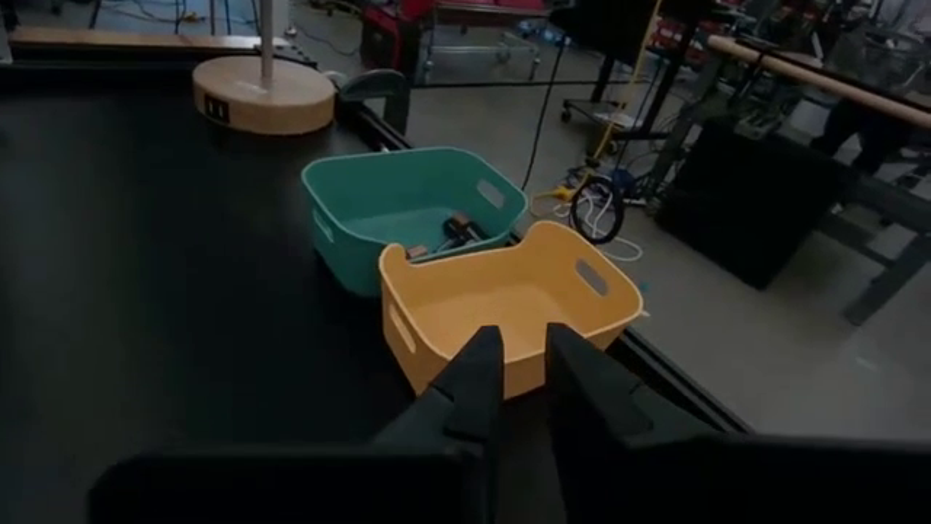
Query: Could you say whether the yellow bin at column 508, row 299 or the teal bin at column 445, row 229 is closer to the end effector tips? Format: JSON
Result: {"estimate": "yellow bin"}
